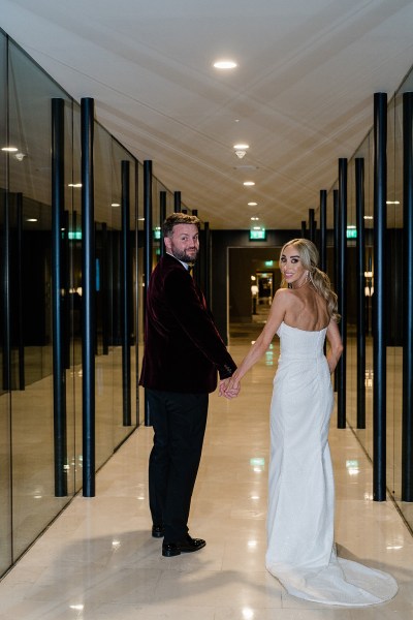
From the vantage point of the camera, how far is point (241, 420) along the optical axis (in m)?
9.52

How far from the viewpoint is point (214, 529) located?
5.16 meters

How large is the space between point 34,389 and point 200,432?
1343 mm

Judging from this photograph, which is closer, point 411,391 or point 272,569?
point 272,569

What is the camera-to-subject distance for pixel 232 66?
5.52 meters

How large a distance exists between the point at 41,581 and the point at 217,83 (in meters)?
3.64

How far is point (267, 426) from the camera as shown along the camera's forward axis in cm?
913

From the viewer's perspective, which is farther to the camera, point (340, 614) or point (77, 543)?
point (77, 543)

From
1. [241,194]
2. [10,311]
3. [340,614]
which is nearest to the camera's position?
[340,614]

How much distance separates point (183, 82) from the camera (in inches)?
234

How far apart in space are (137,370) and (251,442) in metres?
1.79

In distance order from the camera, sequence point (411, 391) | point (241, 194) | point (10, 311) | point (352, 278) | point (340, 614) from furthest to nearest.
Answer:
point (241, 194) → point (352, 278) → point (411, 391) → point (10, 311) → point (340, 614)

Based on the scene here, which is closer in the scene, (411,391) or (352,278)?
(411,391)

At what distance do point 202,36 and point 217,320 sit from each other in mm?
18280

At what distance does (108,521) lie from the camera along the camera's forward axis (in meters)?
5.35

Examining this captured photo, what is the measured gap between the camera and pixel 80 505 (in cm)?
576

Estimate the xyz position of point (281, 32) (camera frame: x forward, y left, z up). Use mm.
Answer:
(4777, -436, 1613)

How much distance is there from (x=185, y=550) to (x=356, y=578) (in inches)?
40.0

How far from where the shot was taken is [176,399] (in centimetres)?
457

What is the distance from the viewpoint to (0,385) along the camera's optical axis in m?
4.32

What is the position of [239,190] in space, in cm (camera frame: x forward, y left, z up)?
(1300, -51, 189)

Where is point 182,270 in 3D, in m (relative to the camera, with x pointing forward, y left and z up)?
(4.61, 0.14, 0.22)

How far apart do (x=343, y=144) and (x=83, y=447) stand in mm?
4132
